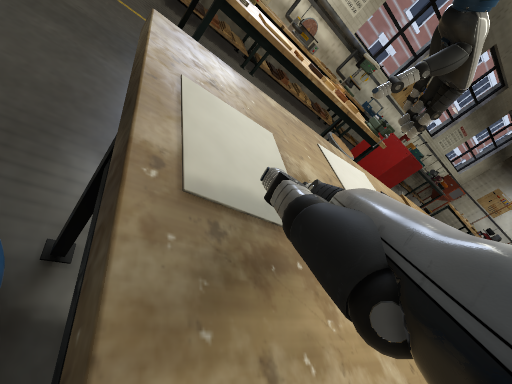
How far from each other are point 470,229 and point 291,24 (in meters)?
5.65

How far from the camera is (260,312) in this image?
0.23m

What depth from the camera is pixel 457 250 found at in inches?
3.10

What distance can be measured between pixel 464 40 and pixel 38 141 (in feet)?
4.78

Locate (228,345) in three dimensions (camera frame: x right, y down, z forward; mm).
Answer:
(-20, 110, 189)

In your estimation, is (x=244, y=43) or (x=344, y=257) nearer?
(x=344, y=257)

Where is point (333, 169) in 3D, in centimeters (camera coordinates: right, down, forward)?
(19.9, -5.8, 67.7)

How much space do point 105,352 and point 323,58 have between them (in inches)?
230.00

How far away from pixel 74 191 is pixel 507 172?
1225.9 cm

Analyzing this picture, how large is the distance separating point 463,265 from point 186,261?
178 millimetres

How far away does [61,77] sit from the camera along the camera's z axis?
144.0 cm

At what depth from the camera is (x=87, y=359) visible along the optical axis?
135 millimetres

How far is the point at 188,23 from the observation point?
12.039 feet

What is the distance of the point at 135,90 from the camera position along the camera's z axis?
0.32 metres

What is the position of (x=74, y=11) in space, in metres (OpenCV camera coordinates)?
(-1.323, -1.316, 1.918)

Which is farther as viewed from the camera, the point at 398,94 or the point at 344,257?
the point at 398,94

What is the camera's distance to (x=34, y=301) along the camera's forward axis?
0.81 m

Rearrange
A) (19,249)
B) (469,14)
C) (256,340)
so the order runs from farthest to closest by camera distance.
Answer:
(19,249) → (469,14) → (256,340)

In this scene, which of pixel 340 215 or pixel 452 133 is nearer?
pixel 340 215

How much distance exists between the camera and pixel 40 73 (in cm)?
135.7

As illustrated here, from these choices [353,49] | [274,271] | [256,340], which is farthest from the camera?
[353,49]

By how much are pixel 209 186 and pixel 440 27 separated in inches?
21.00

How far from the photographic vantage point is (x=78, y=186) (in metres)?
1.13
